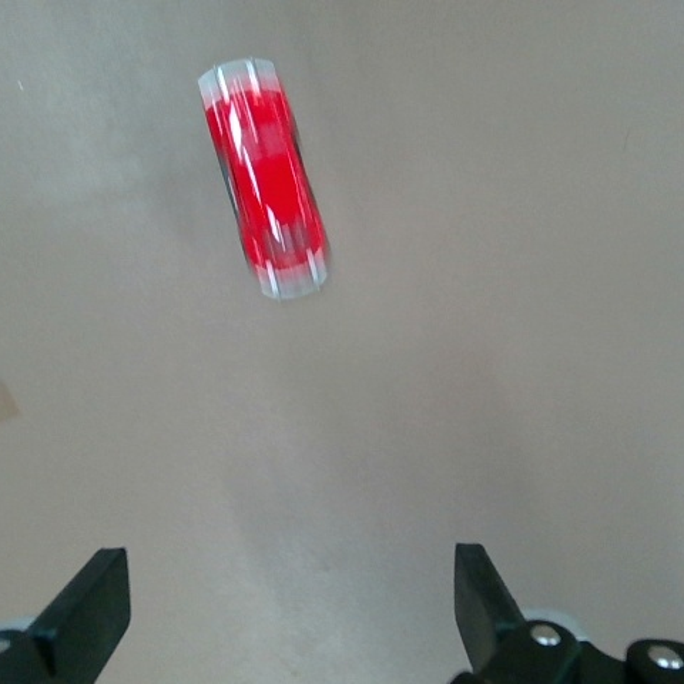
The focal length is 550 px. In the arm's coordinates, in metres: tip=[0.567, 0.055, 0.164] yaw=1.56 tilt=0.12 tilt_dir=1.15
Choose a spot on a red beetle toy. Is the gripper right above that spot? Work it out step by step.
Red beetle toy: pixel (267, 180)
Spot straight below the gripper: (282, 414)
Gap right in the image ≈ -0.004 m
Gap up in the image ≈ 0.133 m
Image right, in the arm's axes = (cos(yaw), sin(yaw)) = (cos(1.56), sin(1.56)) = (0.011, 1.000)
Image up, in the arm's axes = (-sin(yaw), cos(yaw)) = (-1.000, 0.011)
Move = gap right * image right + gap up * image up = -0.004 * (0.011, 1.000) + 0.133 * (-1.000, 0.011) = (-0.133, -0.003) m
Goal = tip + move = (0.567, 0.055) + (-0.133, -0.003) = (0.434, 0.052) m
Distance to move = sqrt((-0.133)^2 + (-0.003)^2) = 0.133 m
Lined up (within 0.02 m)? 0.133 >= 0.02, so no
